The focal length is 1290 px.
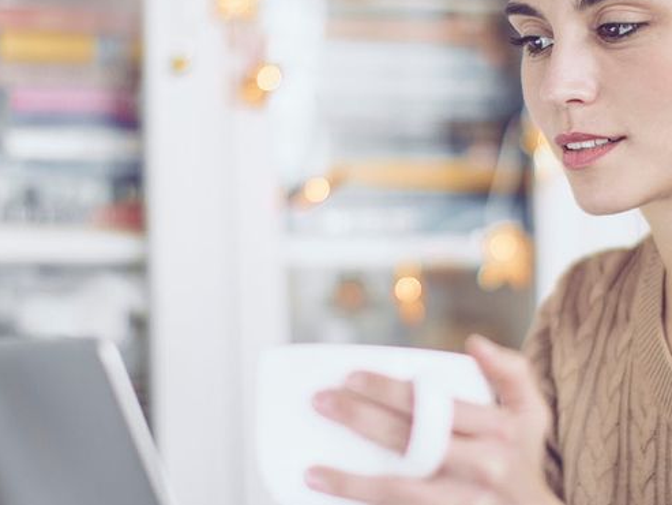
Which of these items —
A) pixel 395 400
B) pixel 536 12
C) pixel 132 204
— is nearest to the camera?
pixel 395 400

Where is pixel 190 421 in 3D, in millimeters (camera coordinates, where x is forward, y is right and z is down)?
(1751, -195, 226)

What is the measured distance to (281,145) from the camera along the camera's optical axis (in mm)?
1874

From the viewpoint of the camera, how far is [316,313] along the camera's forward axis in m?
1.90

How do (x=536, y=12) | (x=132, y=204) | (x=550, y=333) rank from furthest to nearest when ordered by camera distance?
1. (x=132, y=204)
2. (x=550, y=333)
3. (x=536, y=12)

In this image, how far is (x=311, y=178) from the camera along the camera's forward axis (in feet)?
6.24

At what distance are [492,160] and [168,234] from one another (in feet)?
1.82

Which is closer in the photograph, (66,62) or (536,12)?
(536,12)

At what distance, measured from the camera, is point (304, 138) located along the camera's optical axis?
190cm

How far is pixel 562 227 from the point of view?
1.97m

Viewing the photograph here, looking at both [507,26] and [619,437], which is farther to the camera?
[507,26]

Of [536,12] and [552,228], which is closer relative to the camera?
[536,12]

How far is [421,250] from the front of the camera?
6.44 ft

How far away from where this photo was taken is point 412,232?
1.98m

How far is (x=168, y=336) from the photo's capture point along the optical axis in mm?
1760

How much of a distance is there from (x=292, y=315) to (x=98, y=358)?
1313 mm

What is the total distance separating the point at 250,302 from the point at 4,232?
34 centimetres

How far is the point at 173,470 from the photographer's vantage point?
5.70 ft

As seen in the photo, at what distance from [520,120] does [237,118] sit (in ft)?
1.58

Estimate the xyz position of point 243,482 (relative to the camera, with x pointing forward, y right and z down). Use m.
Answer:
(1.77, -0.13, 0.31)

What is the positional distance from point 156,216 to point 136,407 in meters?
1.24

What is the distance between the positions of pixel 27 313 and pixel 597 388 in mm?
906

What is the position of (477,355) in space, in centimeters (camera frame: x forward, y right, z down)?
(55, 6, 4)
